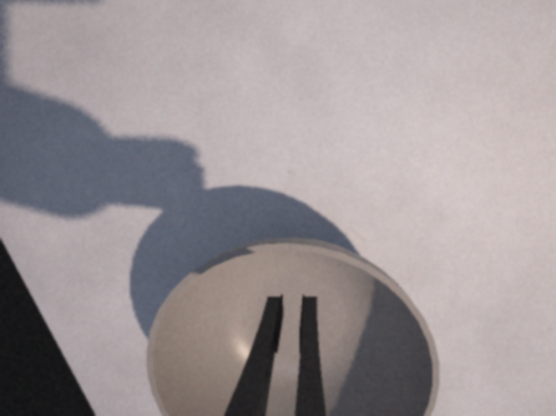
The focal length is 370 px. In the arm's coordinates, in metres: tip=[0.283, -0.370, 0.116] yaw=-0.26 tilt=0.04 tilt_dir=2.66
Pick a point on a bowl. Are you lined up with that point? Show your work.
Bowl: at (352, 333)
Spot straight below the gripper: (303, 249)
Offset right in the image ≈ 0.026 m
Offset up in the image ≈ -0.056 m
Image right, in the arm's axes = (cos(yaw), sin(yaw)) = (cos(-0.26), sin(-0.26)) = (0.966, -0.257)
Image up, in the arm's axes = (-sin(yaw), cos(yaw)) = (0.257, 0.966)
Move = offset right * image right + offset up * image up = 0.026 * (0.966, -0.257) + (-0.056) * (0.257, 0.966) = (0.011, -0.061) m
New position = tip + move = (0.283, -0.370) + (0.011, -0.061) = (0.294, -0.431) m
Distance to move = sqrt(0.011^2 + (-0.061)^2) = 0.062 m
Lined up (within 0.02 m)? 0.062 >= 0.02, so no
